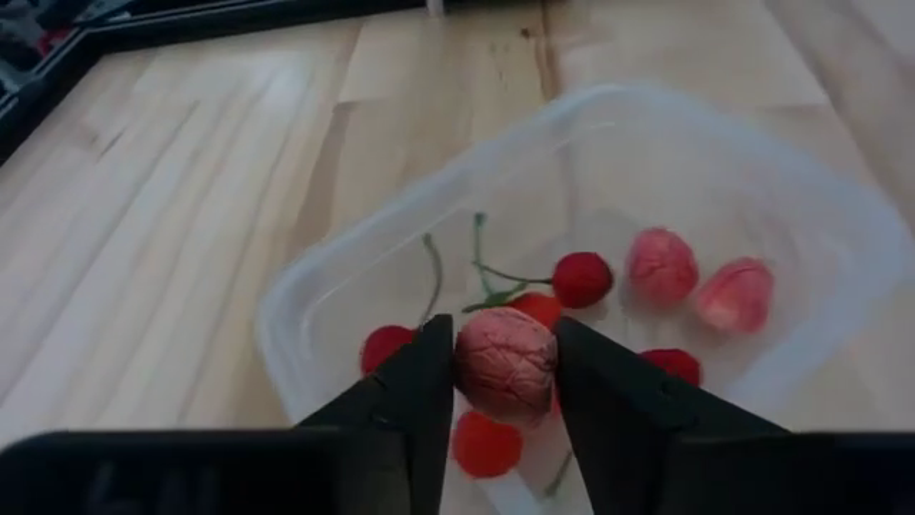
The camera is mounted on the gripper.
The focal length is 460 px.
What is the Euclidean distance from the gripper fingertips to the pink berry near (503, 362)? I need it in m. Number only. 0.015
